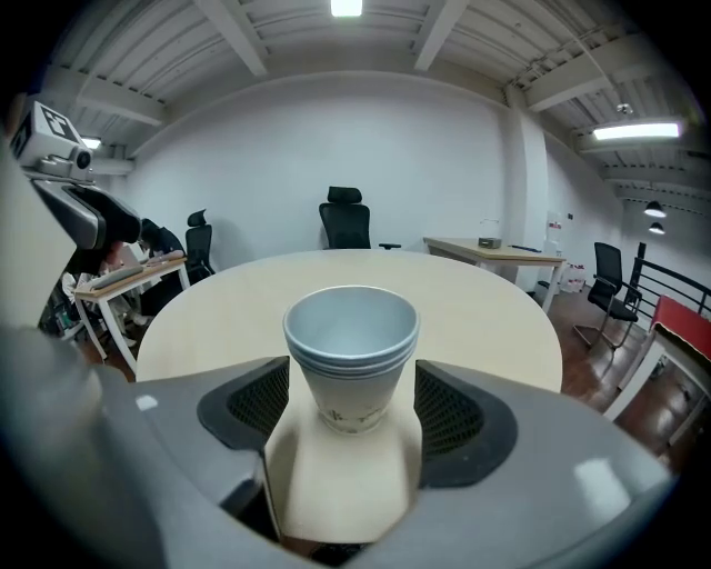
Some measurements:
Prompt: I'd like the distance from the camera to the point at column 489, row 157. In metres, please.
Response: Maybe 1.267 metres.

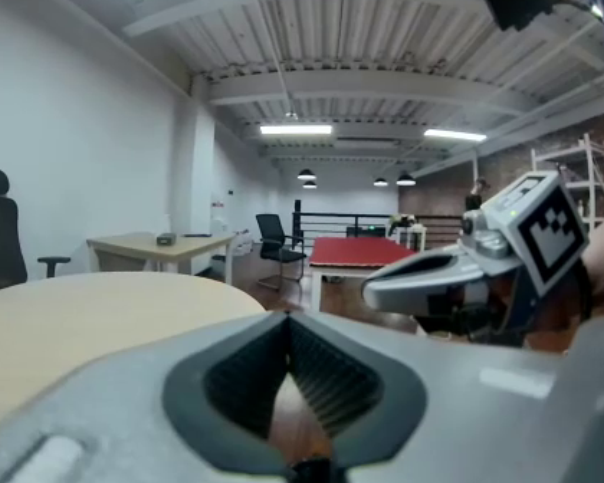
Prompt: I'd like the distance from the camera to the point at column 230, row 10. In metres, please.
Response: Maybe 1.147 metres.

